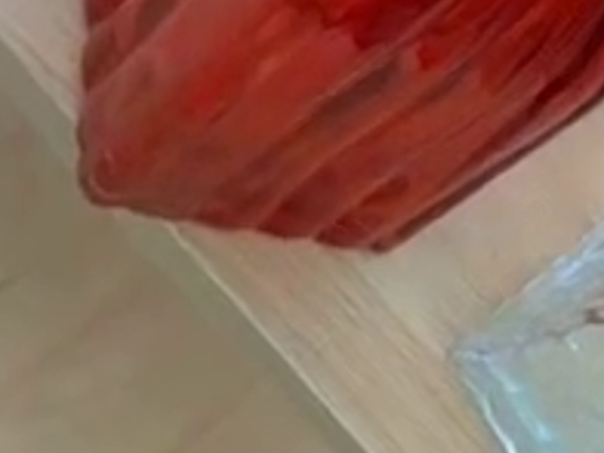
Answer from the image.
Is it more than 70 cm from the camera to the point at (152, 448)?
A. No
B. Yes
A.
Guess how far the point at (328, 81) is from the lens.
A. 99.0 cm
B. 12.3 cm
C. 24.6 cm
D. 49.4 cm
B.
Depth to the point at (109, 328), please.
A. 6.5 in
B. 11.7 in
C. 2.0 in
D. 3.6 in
B.
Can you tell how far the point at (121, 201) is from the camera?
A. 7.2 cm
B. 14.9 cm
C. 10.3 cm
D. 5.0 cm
B.
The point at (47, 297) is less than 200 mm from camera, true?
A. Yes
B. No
B.
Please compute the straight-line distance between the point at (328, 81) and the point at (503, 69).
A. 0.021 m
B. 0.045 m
A.
